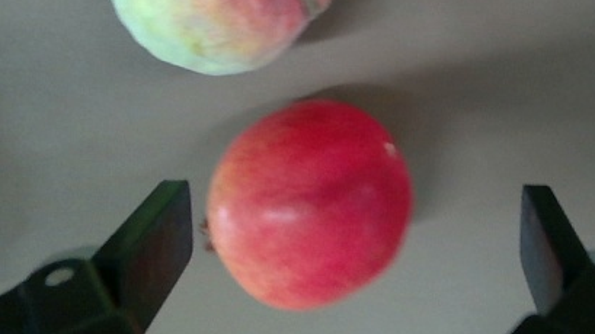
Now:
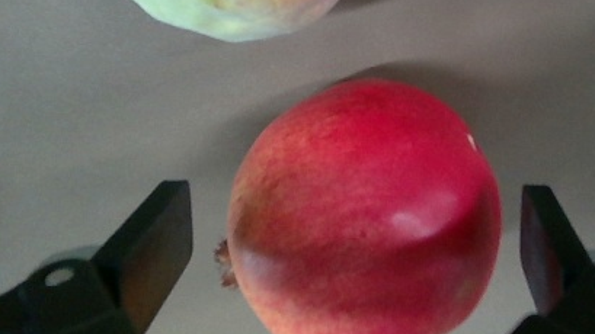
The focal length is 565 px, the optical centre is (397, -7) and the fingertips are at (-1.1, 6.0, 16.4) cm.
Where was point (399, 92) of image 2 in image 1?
[336, 110]
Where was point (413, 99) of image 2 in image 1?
[346, 115]
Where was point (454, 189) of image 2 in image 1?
[371, 180]
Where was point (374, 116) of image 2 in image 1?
[314, 128]
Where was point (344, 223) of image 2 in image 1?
[288, 204]
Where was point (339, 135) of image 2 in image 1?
[287, 142]
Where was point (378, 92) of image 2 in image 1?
[320, 110]
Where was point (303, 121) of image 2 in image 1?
[263, 131]
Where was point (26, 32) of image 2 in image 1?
[60, 57]
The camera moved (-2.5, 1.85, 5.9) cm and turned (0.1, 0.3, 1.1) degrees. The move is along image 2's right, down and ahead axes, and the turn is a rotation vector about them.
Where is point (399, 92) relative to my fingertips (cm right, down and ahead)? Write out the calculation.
Same point in image 1: (336, 110)
Lens distortion: small
With the camera's turn undone = (336, 110) rotated by (-0.1, -0.3, -1.1) degrees = (335, 112)
Parallax in x = 335 - 399 = -64 px
Pixels from centre = 335 - 397 = -62 px
Depth = (focal length * move right - pixels from centre * move ahead) / parallax = (565 * (-2.5) - (-62) * 5.9) / (-64) = (-1412.5 - (-365.8)) / (-64) = -1046.7 / (-64) = 16.4 cm
Right of the camera = (x - centre x) * depth / focal length = (399 - 397) * 16.4 / 565 = 0.1 cm
Down from the camera = (y - centre y) * depth / focal length = (92 - (-7)) * 16.4 / 565 = 2.9 cm
From the fingertips = (right, down, depth) - fingertips = (0.1, 2.9, 16.4) - (-1.1, 6.0, 16.4) = (1.2, -3.1, 0.0) cm
Is that point where the fingertips would close? no
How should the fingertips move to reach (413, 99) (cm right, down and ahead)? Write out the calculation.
Same point in image 1: (346, 115)
Lens distortion: small
With the camera's turn undone = (346, 115) rotated by (-0.1, -0.3, -1.1) degrees = (345, 117)
Parallax in x = 345 - 413 = -68 px
Pixels from centre = 345 - 397 = -52 px
Depth = (focal length * move right - pixels from centre * move ahead) / parallax = (565 * (-2.5) - (-52) * 5.9) / (-68) = (-1412.5 - (-306.8)) / (-68) = -1105.7 / (-68) = 16.3 cm
Right of the camera = (x - centre x) * depth / focal length = (413 - 397) * 16.3 / 565 = 0.5 cm
Down from the camera = (y - centre y) * depth / focal length = (99 - (-7)) * 16.3 / 565 = 3.1 cm
From the fingertips = (right, down, depth) - fingertips = (0.5, 3.1, 16.3) - (-1.1, 6.0, 16.4) = (1.6, -2.9, -0.1) cm
Is that point where the fingertips would close? no
